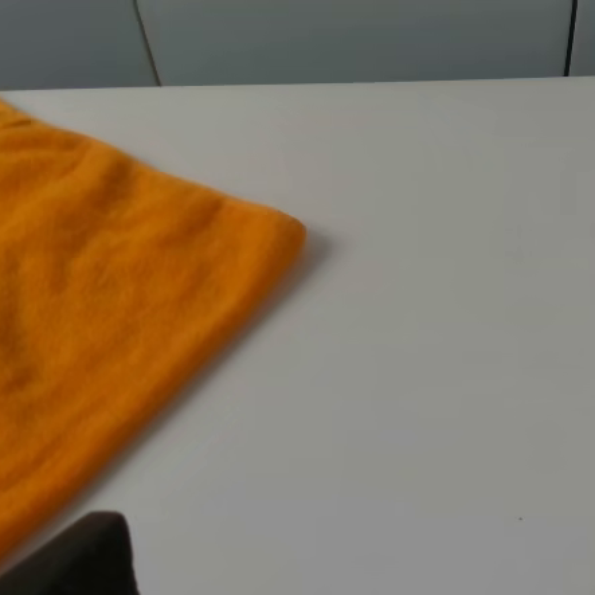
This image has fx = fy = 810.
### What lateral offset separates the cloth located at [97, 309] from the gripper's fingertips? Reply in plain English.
Lining my fingers up with the cloth located at [97, 309] takes a sideways move of 7.0 in left.

